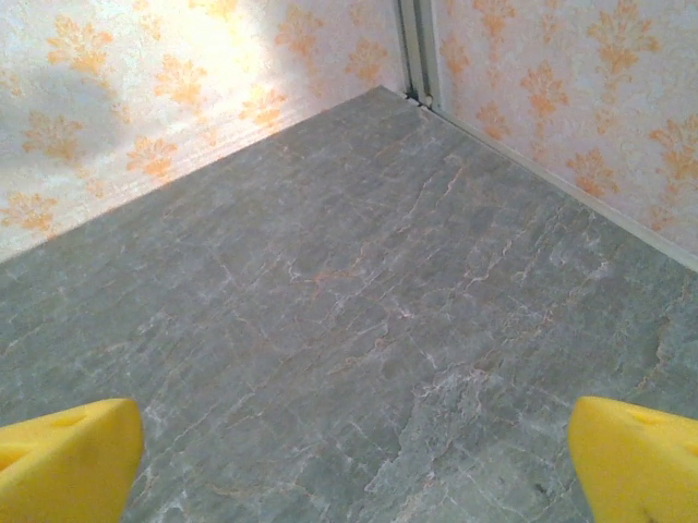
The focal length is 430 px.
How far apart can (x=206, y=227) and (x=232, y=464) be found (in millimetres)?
247

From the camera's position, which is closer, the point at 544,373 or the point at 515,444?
the point at 515,444

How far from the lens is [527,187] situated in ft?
1.19

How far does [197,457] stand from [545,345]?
227 millimetres

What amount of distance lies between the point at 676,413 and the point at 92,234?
536mm

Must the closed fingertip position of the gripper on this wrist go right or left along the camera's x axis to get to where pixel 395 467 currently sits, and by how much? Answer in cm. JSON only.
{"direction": "right", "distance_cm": 2.3}

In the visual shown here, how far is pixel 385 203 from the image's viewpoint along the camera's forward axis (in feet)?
1.28

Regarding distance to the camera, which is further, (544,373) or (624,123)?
(624,123)

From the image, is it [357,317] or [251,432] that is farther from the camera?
[357,317]

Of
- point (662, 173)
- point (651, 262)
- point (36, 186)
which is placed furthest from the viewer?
point (36, 186)

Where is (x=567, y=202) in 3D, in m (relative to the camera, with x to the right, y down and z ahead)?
(0.172, -0.045, 0.340)

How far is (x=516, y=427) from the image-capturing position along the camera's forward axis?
0.764 ft

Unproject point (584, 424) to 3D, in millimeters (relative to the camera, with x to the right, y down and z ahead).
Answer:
(48, 35, 88)

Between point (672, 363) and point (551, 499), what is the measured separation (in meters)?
0.11

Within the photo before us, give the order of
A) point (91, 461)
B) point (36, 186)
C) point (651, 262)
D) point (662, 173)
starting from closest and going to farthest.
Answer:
point (91, 461)
point (651, 262)
point (662, 173)
point (36, 186)

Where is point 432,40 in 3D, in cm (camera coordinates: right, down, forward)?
(9.7, -26.6, 51.8)

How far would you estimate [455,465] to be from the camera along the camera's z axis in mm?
227

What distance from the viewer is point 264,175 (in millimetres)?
472

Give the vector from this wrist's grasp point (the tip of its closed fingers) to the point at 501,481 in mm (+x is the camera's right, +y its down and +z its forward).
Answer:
(75, 79, 124)

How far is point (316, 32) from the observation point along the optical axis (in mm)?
492

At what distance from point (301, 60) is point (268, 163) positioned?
5.20 inches

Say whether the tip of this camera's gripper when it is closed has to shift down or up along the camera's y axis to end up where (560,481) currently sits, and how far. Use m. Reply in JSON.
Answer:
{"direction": "down", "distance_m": 0.076}

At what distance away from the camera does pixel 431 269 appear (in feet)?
1.06

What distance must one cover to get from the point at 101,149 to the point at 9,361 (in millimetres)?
232

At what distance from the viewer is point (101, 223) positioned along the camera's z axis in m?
0.48

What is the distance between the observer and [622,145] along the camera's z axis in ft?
1.14

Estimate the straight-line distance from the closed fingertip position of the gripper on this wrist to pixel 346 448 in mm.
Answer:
171
